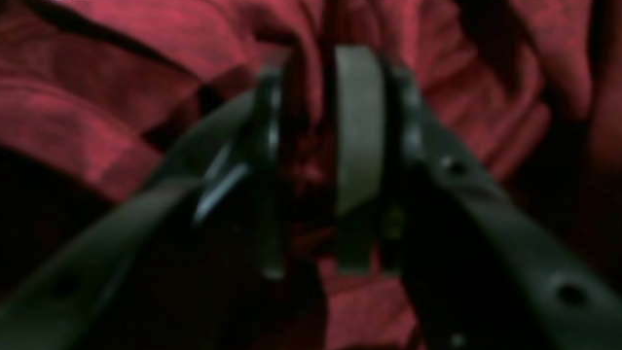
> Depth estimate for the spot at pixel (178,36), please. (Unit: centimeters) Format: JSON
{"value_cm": 12}
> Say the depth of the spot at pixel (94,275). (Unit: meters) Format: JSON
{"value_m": 0.07}
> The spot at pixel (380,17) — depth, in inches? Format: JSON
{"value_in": 5}
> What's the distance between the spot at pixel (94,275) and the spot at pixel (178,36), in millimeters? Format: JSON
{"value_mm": 68}
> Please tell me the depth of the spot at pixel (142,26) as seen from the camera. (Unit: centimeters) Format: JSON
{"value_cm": 12}
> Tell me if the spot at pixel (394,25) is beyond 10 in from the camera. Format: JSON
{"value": false}
